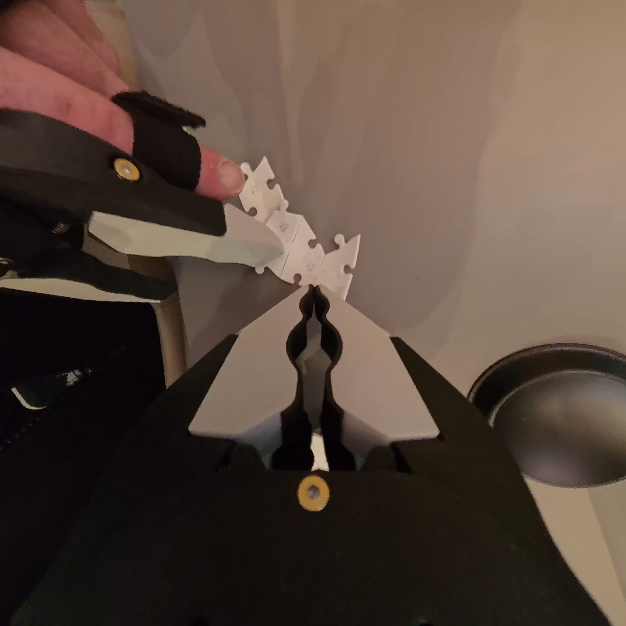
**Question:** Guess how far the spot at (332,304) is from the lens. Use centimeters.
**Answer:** The camera is 11.4 cm from the spot at (332,304).

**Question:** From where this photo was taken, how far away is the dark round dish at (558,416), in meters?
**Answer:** Close to 0.138 m.

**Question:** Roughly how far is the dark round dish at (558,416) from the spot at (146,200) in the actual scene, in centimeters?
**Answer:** Around 20.6 cm.

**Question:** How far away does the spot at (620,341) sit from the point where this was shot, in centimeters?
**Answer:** The spot at (620,341) sits about 13.1 cm away.

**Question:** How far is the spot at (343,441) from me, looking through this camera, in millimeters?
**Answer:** Depth: 75 mm.

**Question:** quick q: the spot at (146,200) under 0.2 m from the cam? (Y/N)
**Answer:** Y

